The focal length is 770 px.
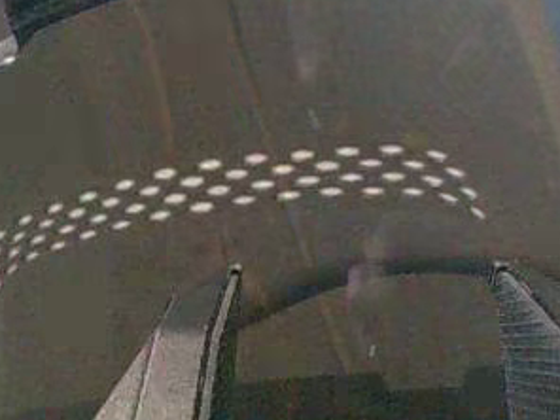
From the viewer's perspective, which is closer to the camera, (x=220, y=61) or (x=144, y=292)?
(x=220, y=61)

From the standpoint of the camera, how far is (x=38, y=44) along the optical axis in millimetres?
390

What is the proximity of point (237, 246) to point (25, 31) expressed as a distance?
0.513ft

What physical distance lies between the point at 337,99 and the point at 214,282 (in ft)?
0.83

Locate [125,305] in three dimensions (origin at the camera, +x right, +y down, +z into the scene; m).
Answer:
(-0.081, 0.050, 0.402)

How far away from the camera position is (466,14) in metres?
0.32

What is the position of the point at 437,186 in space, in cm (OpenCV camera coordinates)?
(6.9, -1.1, 33.3)

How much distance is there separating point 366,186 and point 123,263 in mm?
137

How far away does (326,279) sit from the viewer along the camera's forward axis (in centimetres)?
36.1

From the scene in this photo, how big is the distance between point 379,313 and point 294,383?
5.7 centimetres

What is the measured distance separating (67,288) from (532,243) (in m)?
0.24

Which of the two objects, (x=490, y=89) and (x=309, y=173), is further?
(x=309, y=173)

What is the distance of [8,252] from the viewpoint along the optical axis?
1.375 feet

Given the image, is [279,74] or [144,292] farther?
[144,292]

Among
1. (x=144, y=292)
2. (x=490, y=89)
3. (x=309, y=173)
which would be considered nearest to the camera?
(x=490, y=89)

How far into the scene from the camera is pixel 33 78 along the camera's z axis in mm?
395

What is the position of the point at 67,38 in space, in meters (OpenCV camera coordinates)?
(-0.107, -0.087, 0.383)

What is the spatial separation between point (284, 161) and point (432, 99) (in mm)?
75

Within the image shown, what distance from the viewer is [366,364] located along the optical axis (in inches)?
14.12

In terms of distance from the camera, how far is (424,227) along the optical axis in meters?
0.34

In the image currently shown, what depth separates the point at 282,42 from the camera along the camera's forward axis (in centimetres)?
34.5

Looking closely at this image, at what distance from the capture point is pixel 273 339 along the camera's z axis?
1.230 feet

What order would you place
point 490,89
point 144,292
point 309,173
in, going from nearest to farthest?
point 490,89, point 309,173, point 144,292
